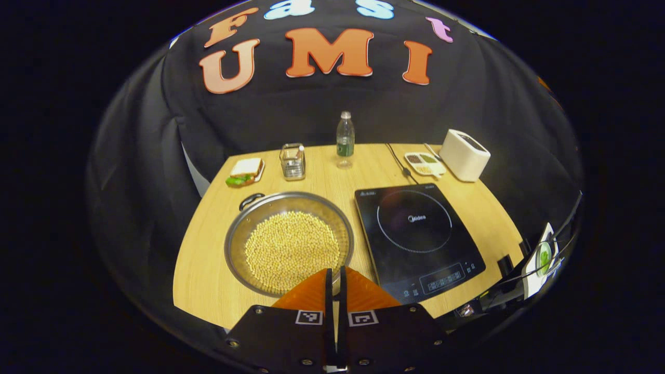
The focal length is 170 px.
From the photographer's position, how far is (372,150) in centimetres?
69.6

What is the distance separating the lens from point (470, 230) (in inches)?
13.07

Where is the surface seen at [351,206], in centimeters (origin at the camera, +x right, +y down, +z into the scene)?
(5.4, 5.2, 44.2)

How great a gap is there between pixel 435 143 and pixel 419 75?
0.419m

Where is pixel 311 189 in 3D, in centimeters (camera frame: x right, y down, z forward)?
(-6.1, 0.2, 50.7)

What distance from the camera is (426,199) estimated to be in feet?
1.259

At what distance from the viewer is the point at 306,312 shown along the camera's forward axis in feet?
0.220

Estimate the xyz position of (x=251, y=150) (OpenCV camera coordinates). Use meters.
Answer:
(-0.414, -0.226, 0.767)

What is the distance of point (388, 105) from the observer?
593mm

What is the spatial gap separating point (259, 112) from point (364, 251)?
0.726 meters

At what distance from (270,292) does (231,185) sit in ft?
1.606

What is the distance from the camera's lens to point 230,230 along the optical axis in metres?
0.284

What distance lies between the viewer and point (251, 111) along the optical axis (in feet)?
1.980

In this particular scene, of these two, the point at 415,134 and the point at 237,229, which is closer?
the point at 237,229

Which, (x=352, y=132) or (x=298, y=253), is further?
(x=352, y=132)

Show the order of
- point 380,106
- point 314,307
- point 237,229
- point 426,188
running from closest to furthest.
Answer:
point 314,307
point 237,229
point 426,188
point 380,106

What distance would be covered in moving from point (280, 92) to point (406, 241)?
72.6cm

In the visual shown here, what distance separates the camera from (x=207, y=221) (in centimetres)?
41.0

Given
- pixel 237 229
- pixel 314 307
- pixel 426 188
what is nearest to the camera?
pixel 314 307

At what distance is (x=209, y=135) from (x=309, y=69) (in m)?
0.601

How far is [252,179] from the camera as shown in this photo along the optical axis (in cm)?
53.1

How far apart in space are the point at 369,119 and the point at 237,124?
615 millimetres

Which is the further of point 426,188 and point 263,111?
point 263,111
